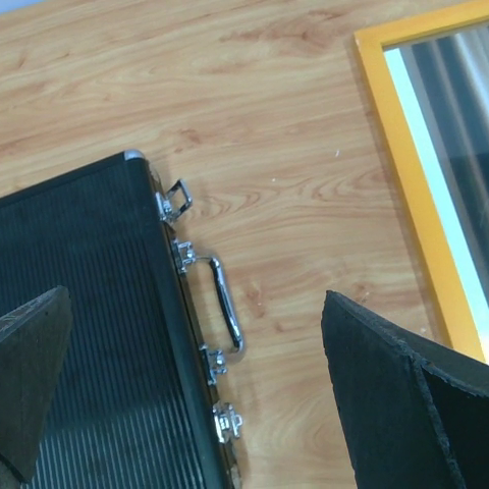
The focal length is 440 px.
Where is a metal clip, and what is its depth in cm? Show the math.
Location: (227, 418)
Edges: (225, 402), (232, 440)
Apparent span = sqrt((232 - 225)**2 + (440 - 402)**2) = 39 px
True span ~ 2.8 cm
Depth = focal length * true span / apparent span = 440 * 2.8 / 39 = 31.6 cm
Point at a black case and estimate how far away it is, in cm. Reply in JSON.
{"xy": [77, 233], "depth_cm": 37.4}
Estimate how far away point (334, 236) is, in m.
0.394
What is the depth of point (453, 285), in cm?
34.6
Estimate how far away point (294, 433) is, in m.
0.356
